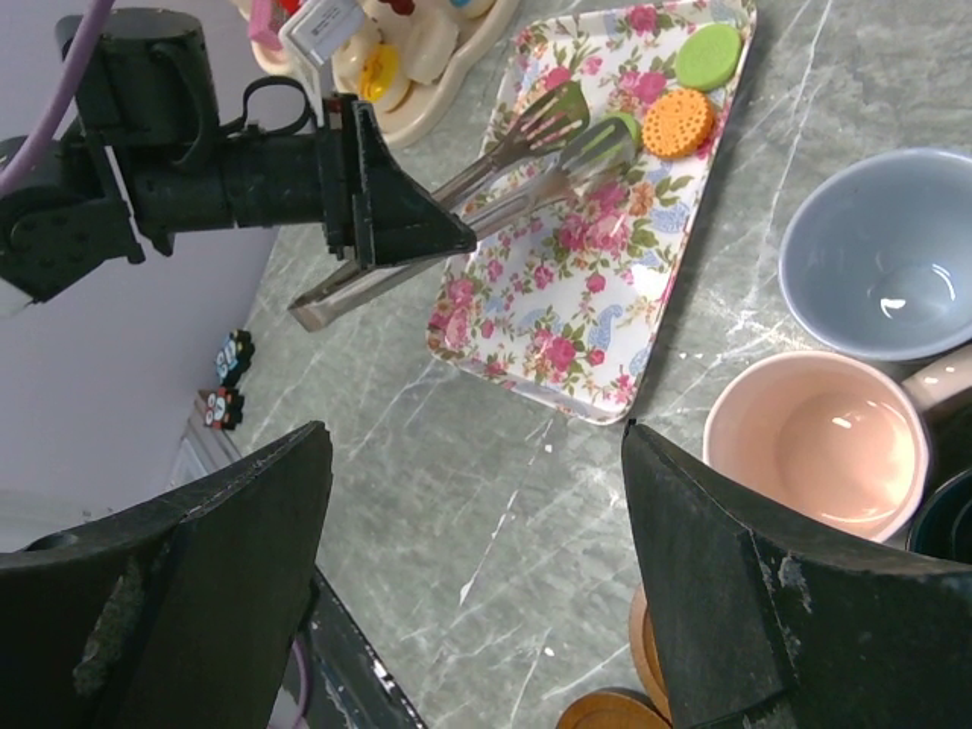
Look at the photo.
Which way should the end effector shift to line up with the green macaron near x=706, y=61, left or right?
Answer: right
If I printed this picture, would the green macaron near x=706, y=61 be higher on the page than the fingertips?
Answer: yes
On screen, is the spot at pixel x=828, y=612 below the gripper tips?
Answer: yes
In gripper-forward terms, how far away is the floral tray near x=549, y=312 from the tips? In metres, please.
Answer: roughly 0.242 metres
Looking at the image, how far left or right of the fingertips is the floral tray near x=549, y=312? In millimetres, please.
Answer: right 43 millimetres
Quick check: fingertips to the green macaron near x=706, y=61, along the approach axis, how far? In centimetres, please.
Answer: roughly 32.6 centimetres
